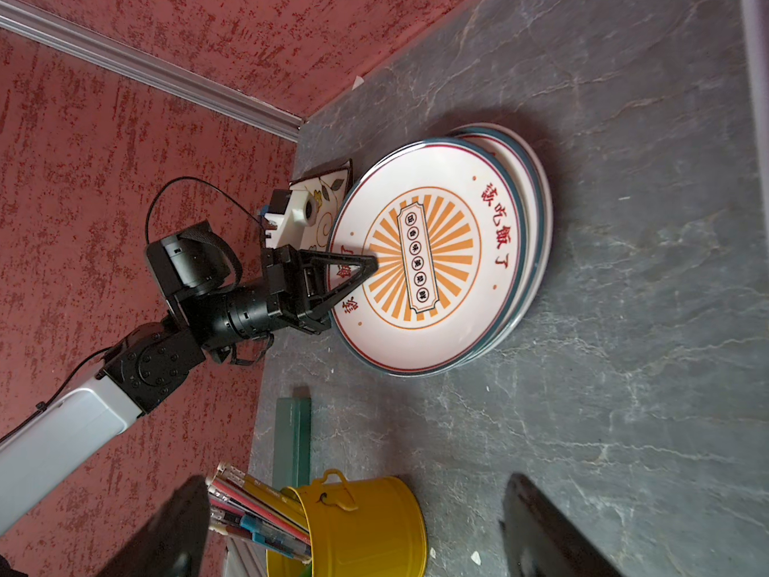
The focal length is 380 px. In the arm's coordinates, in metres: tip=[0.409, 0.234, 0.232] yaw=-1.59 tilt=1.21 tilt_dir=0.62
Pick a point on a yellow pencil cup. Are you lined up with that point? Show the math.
Yellow pencil cup: pixel (365, 522)
Going straight down, the gripper lands at: (692, 467)
Gap right in the image ≈ -0.210 m
Gap up in the image ≈ -0.044 m
Image right, in the arm's axes = (cos(yaw), sin(yaw)) = (cos(-1.59), sin(-1.59)) = (-0.019, -1.000)
Image up, in the arm's axes = (-sin(yaw), cos(yaw)) = (1.000, -0.019)
Move = gap right * image right + gap up * image up = -0.210 * (-0.019, -1.000) + (-0.044) * (1.000, -0.019) = (-0.040, 0.211) m
Goal = tip + move = (0.409, 0.234) + (-0.040, 0.211) = (0.369, 0.445) m
Distance to move = sqrt((-0.040)^2 + 0.211^2) = 0.215 m
Lined up (within 0.02 m)? 0.215 >= 0.02, so no
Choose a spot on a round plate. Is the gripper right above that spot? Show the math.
Round plate: pixel (430, 213)
Going straight down, the gripper lands at: (692, 467)
Gap right in the image ≈ -0.135 m
Gap up in the image ≈ 0.201 m
Image right, in the arm's axes = (cos(yaw), sin(yaw)) = (cos(-1.59), sin(-1.59)) = (-0.019, -1.000)
Image up, in the arm's axes = (-sin(yaw), cos(yaw)) = (1.000, -0.019)
Move = gap right * image right + gap up * image up = -0.135 * (-0.019, -1.000) + 0.201 * (1.000, -0.019) = (0.204, 0.131) m
Goal = tip + move = (0.409, 0.234) + (0.204, 0.131) = (0.613, 0.365) m
Distance to move = sqrt(0.204^2 + 0.131^2) = 0.242 m
Lined up (within 0.02 m)? 0.242 >= 0.02, so no
